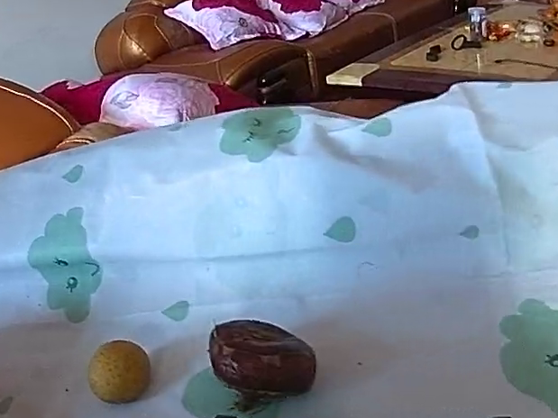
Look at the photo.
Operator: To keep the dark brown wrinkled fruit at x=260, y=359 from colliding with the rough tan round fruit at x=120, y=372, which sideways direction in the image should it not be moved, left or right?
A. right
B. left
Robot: B
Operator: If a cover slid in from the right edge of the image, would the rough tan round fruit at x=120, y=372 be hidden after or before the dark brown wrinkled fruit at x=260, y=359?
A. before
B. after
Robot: B
